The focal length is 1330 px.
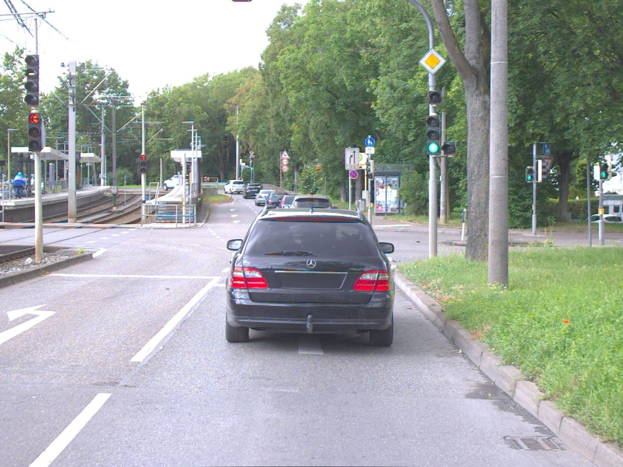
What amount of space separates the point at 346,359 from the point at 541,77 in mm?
17702

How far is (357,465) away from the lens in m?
8.09

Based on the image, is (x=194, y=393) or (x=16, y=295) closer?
(x=194, y=393)

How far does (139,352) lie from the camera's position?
531 inches

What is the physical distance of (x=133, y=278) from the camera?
2418cm

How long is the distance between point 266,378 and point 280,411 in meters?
1.95

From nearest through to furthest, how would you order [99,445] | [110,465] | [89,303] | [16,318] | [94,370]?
[110,465]
[99,445]
[94,370]
[16,318]
[89,303]

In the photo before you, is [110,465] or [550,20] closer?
[110,465]

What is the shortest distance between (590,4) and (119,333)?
22.3 metres

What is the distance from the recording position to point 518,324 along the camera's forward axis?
45.6ft

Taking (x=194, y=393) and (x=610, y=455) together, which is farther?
(x=194, y=393)

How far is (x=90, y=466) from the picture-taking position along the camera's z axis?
26.0 ft

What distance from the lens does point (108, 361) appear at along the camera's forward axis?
1268cm

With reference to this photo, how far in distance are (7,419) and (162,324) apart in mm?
6601

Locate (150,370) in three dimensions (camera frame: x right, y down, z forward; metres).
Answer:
(-1.46, 1.23, 12.06)

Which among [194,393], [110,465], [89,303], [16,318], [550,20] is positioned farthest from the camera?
[550,20]

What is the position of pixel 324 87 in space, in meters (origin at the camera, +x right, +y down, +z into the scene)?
(0.75, -8.31, 76.46)

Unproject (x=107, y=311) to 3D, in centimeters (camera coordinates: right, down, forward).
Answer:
(-268, 102, 1755)

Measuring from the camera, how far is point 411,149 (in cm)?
7724

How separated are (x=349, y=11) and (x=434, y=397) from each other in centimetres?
6788

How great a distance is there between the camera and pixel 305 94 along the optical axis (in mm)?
79150

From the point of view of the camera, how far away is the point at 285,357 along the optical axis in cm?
1339

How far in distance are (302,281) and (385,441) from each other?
13.6 ft
